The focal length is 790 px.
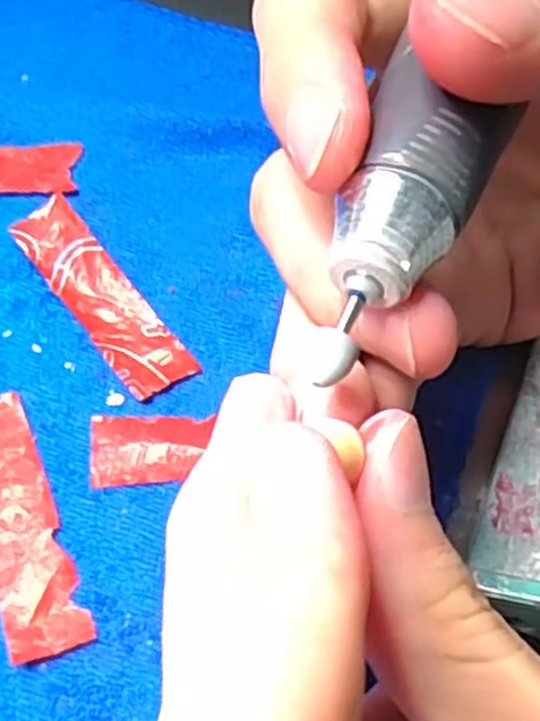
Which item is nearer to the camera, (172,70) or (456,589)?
(456,589)

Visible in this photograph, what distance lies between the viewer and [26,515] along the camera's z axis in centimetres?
16.1

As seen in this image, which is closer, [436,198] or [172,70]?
[436,198]

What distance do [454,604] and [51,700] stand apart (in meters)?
0.08

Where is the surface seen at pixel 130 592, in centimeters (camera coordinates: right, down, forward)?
(-2.7, 4.6, 15.5)

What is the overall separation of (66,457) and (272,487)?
0.09 metres

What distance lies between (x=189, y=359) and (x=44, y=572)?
0.06 metres

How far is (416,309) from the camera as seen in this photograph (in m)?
0.11

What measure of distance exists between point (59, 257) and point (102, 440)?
0.166ft

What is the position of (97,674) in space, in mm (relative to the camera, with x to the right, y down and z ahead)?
(-32, 59, 146)

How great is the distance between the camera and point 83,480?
16.8 cm

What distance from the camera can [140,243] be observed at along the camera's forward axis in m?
0.20

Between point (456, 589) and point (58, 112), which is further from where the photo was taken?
point (58, 112)

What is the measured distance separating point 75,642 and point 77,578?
0.51 inches

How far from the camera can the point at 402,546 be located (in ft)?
0.34

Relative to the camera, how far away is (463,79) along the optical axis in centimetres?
10.3

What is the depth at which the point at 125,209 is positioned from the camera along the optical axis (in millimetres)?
211

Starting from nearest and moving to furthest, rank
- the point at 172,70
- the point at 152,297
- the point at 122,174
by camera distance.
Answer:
the point at 152,297, the point at 122,174, the point at 172,70

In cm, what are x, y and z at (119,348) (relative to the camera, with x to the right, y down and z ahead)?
(-3.4, -0.2, 18.5)

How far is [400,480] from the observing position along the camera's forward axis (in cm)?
10.5

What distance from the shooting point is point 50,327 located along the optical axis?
0.623 ft

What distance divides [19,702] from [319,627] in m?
0.09

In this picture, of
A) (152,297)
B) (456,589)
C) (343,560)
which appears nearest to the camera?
(343,560)
